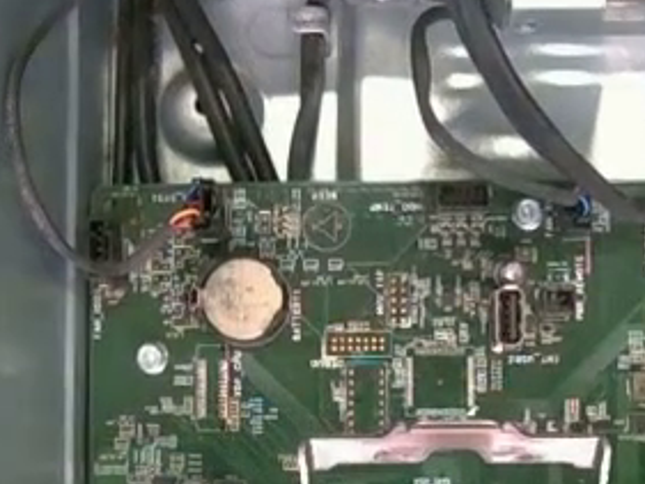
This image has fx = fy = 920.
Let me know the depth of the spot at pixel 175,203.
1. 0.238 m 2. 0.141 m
1

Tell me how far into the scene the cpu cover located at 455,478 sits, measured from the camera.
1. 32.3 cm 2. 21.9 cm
2

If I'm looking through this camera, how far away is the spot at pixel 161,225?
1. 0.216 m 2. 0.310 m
1

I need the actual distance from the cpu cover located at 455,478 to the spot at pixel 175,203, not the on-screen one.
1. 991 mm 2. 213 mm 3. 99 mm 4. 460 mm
3

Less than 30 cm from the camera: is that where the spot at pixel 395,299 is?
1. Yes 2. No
1

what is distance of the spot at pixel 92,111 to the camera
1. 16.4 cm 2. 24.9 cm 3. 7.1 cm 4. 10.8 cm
2

